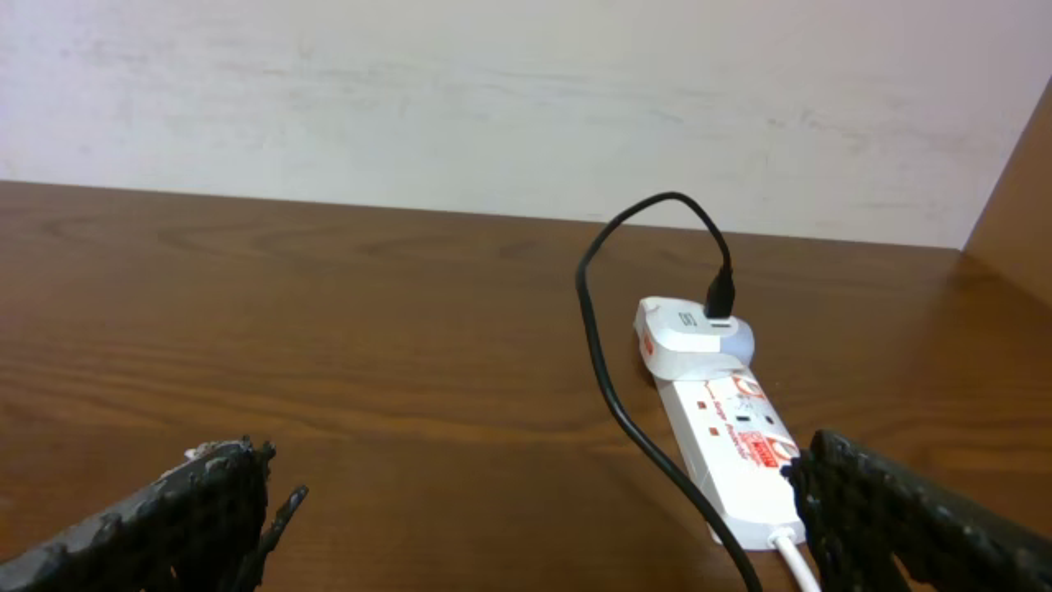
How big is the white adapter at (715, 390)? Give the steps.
Physical size: about 15.8 cm
Endpoints: (679, 299), (777, 545)
Size in pixels = sqrt((777 - 679)^2 + (545 - 299)^2) = 265 px
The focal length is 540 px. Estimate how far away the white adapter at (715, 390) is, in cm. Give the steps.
Distance = focal length * physical size / size in pixels = 540 * 15.8 / 265 = 32.2 cm
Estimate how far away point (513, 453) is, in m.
0.314
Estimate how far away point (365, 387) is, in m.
0.354
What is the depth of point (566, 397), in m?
0.356
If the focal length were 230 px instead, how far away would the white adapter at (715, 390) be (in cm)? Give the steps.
Distance = focal length * physical size / size in pixels = 230 * 15.8 / 265 = 13.7 cm
